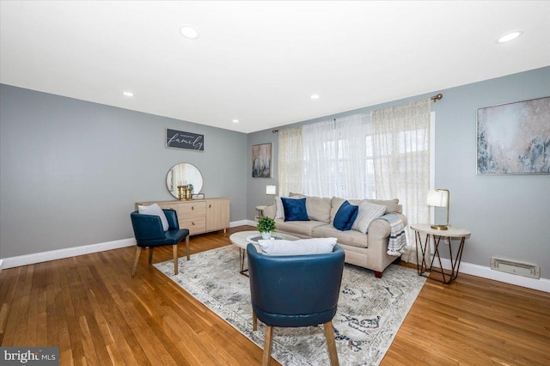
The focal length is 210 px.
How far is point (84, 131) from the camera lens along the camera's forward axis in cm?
370

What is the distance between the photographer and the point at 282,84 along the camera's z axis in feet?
9.89

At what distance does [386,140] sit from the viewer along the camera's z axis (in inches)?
143

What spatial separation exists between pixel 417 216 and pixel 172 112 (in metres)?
4.82

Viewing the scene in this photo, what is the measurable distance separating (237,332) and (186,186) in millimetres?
3754

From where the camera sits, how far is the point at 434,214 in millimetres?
3238

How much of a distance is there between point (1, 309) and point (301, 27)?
12.8 feet

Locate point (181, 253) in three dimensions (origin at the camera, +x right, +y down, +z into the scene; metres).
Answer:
(-1.61, 1.23, 3.71)

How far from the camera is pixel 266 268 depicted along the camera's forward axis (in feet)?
4.35

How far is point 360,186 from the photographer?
3984 millimetres

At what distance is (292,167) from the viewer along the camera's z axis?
16.7 feet

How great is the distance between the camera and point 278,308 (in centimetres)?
137

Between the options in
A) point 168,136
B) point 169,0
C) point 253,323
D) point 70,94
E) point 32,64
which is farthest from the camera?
point 168,136

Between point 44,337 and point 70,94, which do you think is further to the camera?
point 70,94

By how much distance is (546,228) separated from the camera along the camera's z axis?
2.51 m

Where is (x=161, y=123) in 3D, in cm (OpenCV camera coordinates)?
(-243, -128, 459)

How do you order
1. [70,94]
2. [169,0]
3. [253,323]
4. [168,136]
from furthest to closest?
[168,136] > [70,94] > [253,323] > [169,0]

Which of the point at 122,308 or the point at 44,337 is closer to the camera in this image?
the point at 44,337

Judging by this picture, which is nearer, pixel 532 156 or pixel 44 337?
pixel 44 337

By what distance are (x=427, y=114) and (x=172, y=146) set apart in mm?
4833

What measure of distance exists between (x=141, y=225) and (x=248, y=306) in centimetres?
179

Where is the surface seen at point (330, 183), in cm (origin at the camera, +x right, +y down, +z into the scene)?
(114, 1, 443)

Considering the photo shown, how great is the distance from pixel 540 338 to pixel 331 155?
3.37m
